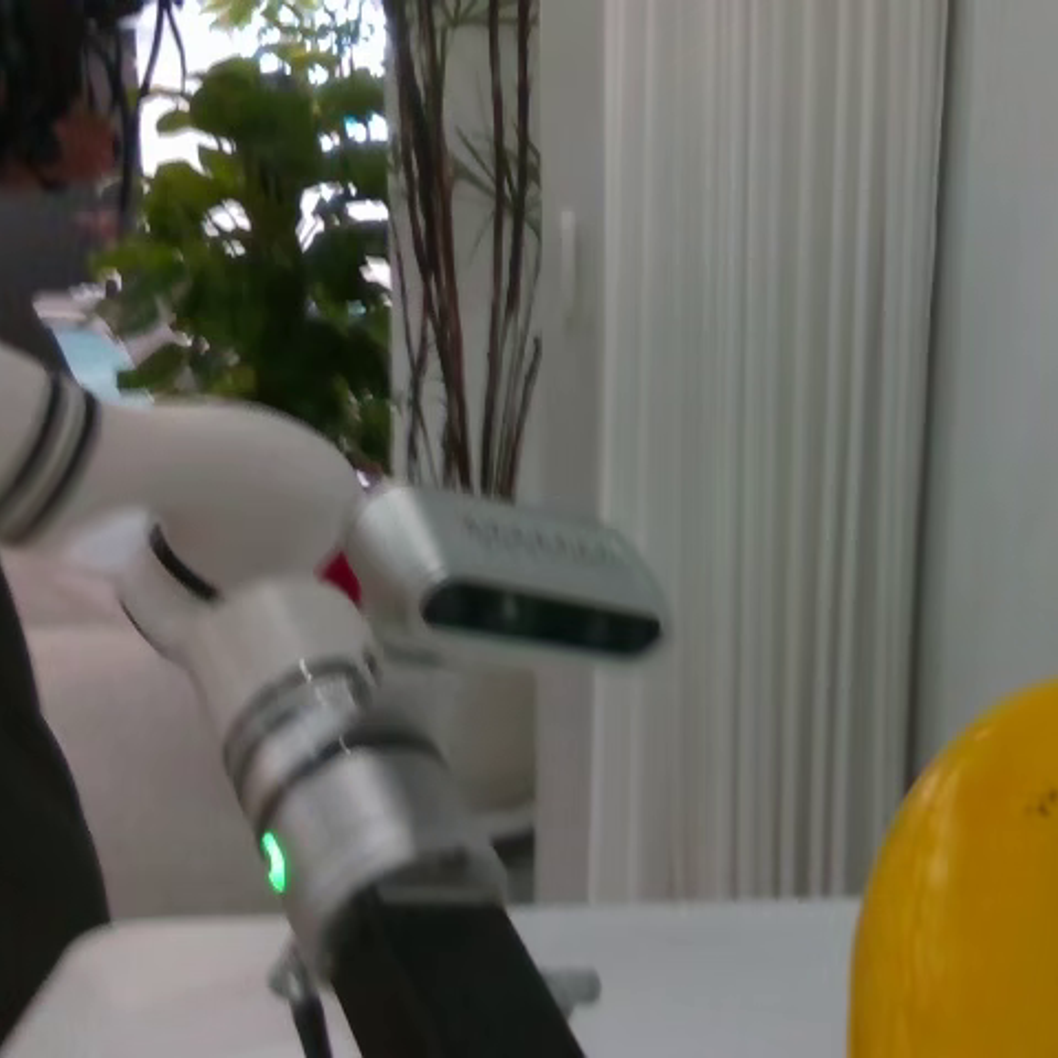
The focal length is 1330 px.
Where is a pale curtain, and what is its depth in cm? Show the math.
Location: (776, 331)
Edge pixels: (599, 446), (921, 449)
Apparent size = √((921 - 599)² + (449 - 446)²) = 322 px
Real size ≈ 39.0 cm
Distance = focal length · real size / apparent size = 1330 · 39.0 / 322 = 161.1 cm
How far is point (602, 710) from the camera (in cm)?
155.8
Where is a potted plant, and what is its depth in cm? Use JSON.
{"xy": [294, 199], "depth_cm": 281.2}
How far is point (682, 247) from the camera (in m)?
1.483
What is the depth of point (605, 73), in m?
1.431
